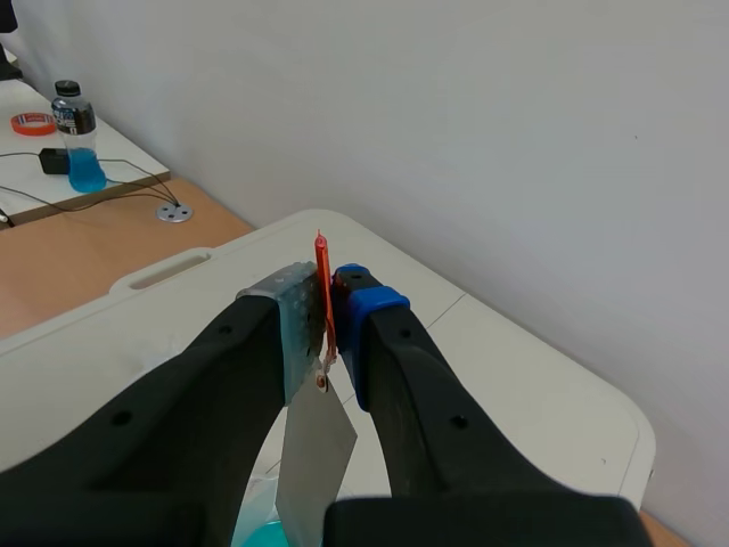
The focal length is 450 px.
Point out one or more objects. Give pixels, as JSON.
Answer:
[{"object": "thin orange handle", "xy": [324, 260]}]

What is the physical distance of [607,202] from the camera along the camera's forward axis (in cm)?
53.4

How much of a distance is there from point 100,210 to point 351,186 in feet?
1.829

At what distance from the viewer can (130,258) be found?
84.7cm

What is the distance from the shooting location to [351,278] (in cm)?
11.7

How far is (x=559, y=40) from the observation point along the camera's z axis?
0.489m

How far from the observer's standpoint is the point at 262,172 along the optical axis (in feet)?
2.946

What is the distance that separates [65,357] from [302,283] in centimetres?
42.5

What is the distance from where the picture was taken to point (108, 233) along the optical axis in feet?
2.900

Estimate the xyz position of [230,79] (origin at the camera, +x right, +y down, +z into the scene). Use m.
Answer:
(-0.264, -0.361, 0.833)

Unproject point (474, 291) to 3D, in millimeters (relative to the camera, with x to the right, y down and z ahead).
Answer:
(164, 32, 710)

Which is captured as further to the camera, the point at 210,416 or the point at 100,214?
the point at 100,214

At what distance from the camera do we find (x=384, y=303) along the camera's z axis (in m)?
0.101

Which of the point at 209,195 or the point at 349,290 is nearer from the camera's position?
the point at 349,290

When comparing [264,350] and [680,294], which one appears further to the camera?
[680,294]

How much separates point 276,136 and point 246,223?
0.814 ft

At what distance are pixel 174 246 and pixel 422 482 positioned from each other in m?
0.931

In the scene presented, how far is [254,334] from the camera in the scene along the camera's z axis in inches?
3.52
